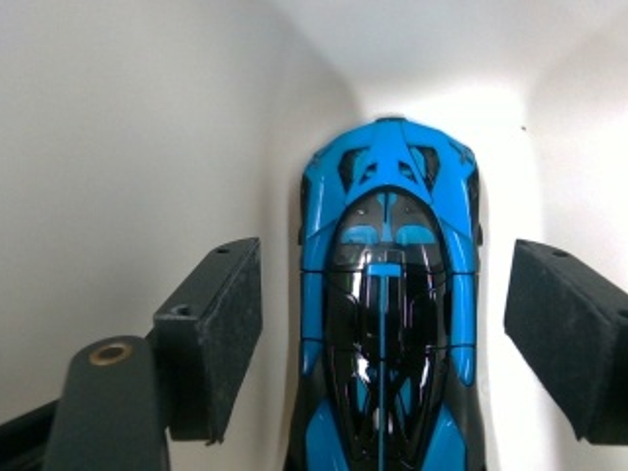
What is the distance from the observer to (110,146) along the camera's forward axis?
0.709ft

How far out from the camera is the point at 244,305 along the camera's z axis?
0.307 feet

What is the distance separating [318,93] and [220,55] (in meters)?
0.05

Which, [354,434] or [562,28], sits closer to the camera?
[354,434]

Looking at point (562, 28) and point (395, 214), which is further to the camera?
point (562, 28)

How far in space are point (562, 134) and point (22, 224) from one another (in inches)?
10.03

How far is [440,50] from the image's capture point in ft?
0.62

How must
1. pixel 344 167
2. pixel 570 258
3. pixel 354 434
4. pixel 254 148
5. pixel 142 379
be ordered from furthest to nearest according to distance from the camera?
pixel 254 148, pixel 344 167, pixel 354 434, pixel 570 258, pixel 142 379

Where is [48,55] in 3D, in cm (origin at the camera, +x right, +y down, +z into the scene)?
(-13.8, -9.4, 23.1)

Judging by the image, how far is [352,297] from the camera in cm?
14.9

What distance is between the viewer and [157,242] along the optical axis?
8.01 inches

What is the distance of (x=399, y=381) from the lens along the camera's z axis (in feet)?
0.46

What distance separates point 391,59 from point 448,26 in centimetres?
3.0

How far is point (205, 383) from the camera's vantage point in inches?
2.95

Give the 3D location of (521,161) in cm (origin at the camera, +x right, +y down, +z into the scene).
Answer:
(8.7, -3.1, 17.3)

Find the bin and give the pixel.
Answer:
(75, 148)

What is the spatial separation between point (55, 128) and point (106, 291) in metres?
0.09

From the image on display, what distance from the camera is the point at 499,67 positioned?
0.18 meters
